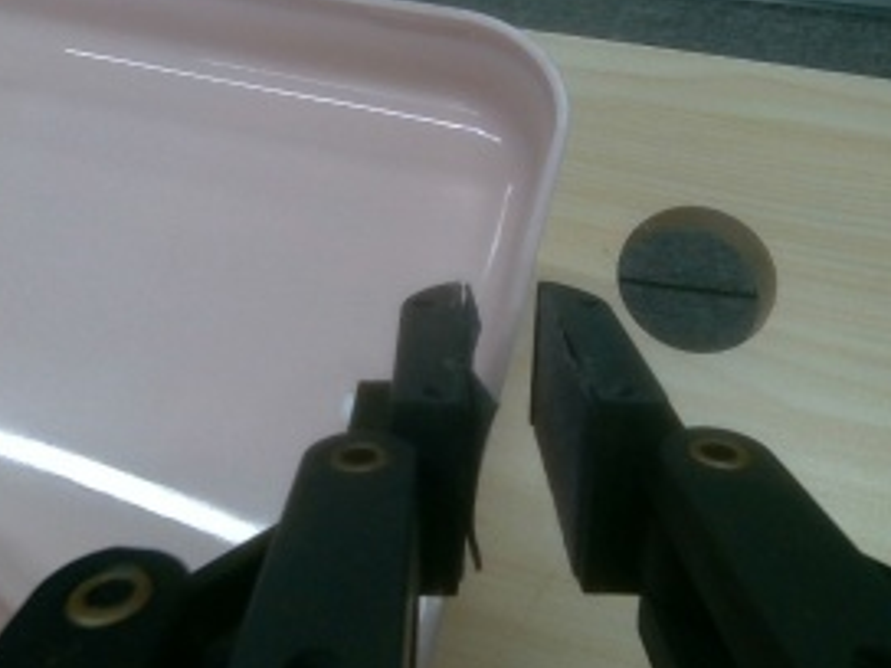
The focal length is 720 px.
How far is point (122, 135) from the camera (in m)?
0.188
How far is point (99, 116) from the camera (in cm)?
19.0
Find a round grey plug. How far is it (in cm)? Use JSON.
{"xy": [696, 279], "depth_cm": 23.7}
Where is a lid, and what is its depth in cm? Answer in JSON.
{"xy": [116, 181], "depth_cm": 18.6}
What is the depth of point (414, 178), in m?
0.176
